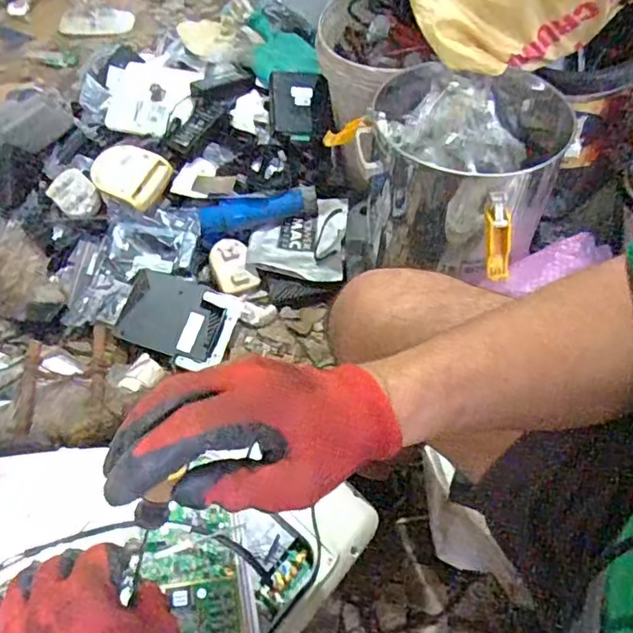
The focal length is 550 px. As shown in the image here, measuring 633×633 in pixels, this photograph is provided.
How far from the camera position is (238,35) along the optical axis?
1249 millimetres

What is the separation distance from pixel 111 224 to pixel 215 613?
0.86 meters

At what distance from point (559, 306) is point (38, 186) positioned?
1.23m

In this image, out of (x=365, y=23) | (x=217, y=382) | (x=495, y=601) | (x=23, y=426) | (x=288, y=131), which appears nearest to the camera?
(x=217, y=382)

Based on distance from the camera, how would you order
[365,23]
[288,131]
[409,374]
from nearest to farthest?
[409,374] → [365,23] → [288,131]

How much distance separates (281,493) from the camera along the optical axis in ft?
0.95

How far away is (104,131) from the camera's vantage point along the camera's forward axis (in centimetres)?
119.7

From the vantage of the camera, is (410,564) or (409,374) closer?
(409,374)

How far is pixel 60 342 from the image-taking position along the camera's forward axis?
1.03 meters

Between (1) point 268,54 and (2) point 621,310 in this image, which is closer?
(2) point 621,310

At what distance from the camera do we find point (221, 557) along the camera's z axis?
43.1 centimetres

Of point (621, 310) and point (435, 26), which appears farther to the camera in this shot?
point (435, 26)

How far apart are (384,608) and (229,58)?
1.13 metres

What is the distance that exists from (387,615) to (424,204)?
2.483 feet

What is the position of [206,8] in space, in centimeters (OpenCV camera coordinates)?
(-35.1, -97.9, 173.9)

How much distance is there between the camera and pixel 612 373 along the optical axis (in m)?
0.35

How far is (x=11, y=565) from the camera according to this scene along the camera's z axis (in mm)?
378

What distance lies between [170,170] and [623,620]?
103.1 centimetres

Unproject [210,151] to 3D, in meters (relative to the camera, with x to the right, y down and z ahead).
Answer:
(-0.222, -0.347, 1.152)

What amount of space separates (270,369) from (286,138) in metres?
0.93

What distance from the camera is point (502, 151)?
0.83 meters

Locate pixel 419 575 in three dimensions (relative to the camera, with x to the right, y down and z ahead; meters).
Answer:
(0.150, 0.377, 0.795)

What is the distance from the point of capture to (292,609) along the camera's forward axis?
1.453ft
